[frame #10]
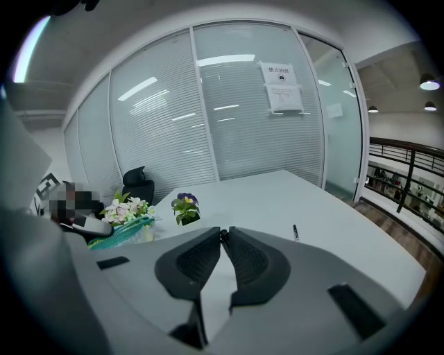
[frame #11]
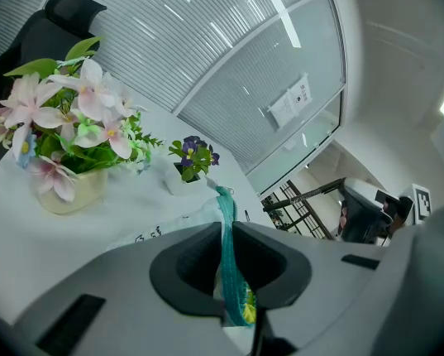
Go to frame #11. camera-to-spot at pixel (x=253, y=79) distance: 26.6 in.
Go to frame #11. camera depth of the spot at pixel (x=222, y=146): 40.6 in.
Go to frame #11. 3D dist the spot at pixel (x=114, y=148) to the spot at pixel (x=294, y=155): 85.6 in.
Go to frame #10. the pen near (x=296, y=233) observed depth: 10.2 in.
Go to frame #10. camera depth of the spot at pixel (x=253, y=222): 14.1 in.
